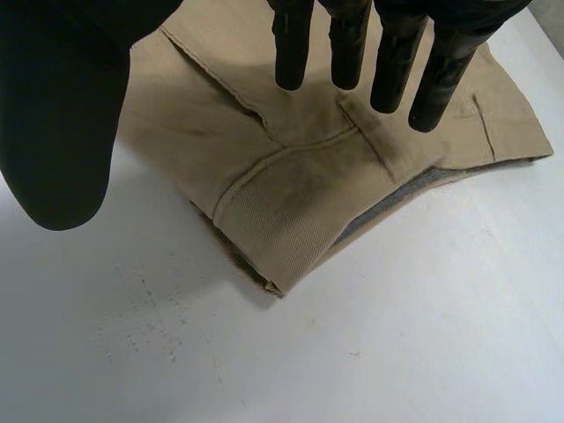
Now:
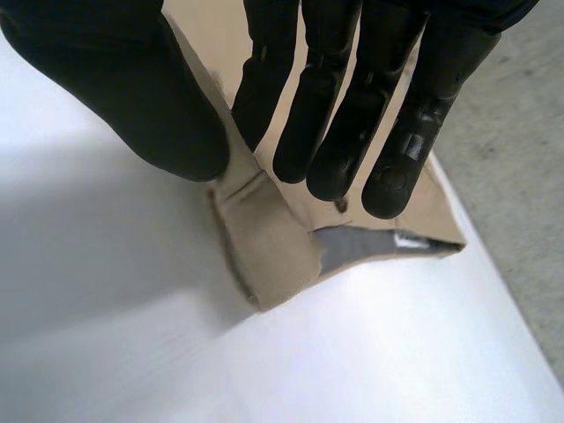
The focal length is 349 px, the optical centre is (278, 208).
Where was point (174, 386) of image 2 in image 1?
[450, 199]
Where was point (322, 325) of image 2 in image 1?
[513, 188]
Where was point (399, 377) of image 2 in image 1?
out of view
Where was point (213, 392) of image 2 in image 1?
[468, 207]
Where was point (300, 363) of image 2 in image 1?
[506, 206]
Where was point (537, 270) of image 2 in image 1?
out of view
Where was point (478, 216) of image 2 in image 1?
out of view
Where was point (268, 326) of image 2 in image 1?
[484, 181]
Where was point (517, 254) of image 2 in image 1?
out of view
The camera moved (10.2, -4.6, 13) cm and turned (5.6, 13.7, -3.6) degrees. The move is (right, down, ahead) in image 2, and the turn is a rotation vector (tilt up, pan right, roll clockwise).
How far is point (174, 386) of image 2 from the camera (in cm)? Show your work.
In image 1: (450, 199)
Lens distortion: small
Corrected for the turn = (450, 199) rotated by (-5.6, -13.7, 3.6) degrees = (355, 240)
Shift in x = 355 − 174 = 181 px
Pixels from centre = 355 − 278 = 77 px
Depth = (focal length × move right − pixels from centre × move ahead) ÷ shift = (349 × 10.2 − 77 × 13) ÷ 181 = (3559.8 − 1001) ÷ 181 = 2558.8 ÷ 181 = 14.1 cm
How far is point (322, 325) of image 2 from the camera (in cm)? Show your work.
In image 1: (513, 188)
Lens distortion: small
Corrected for the turn = (513, 188) rotated by (-5.6, -13.7, 3.6) degrees = (407, 233)
Shift in y = 233 − 325 = -92 px
Pixels from centre = 233 − 208 = 25 px
Depth = (focal length × move down − pixels from centre × move ahead) ÷ shift = (349 × (-4.6) − 25 × 13) ÷ (-92) = (-1605.4 − 325) ÷ (-92) = -1930.4 ÷ (-92) = 21.0 cm
